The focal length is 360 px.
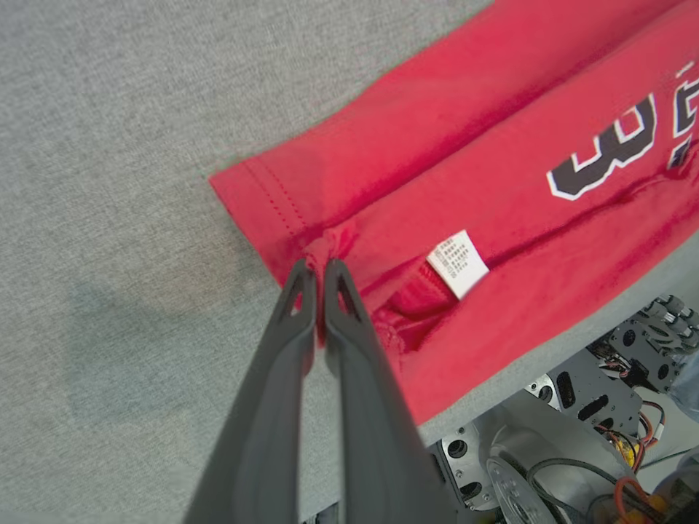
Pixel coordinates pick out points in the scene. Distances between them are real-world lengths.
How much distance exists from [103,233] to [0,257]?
40mm

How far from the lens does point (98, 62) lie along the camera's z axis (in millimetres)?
120

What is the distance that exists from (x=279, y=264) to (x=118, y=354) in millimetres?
80

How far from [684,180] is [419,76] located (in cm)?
18.2

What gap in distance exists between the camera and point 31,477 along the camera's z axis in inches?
5.59

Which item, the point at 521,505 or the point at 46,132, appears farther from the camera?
the point at 521,505

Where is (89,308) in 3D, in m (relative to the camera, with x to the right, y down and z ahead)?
(-0.107, 0.019, 0.135)

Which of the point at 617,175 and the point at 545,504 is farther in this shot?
the point at 545,504

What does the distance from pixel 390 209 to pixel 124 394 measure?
0.472ft

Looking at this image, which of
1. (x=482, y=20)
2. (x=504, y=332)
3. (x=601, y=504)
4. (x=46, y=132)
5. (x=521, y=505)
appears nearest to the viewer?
(x=46, y=132)

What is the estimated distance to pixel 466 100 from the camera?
17.0 cm

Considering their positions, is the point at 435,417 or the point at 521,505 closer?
the point at 435,417

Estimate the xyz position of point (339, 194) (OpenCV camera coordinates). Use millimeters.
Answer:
(-4, -29, 153)

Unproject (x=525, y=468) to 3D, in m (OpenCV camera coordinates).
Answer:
(0.198, 0.234, 0.423)

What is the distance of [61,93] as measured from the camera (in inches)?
4.63

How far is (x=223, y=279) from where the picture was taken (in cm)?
15.0

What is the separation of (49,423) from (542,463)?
461mm

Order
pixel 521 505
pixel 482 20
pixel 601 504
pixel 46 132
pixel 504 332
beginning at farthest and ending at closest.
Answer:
pixel 521 505 → pixel 601 504 → pixel 504 332 → pixel 482 20 → pixel 46 132

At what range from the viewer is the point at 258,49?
137 mm

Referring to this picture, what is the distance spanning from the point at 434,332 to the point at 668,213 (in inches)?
6.61

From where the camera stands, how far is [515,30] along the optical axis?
0.568 feet

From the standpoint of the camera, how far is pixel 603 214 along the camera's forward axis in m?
0.21

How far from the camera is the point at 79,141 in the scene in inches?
4.81
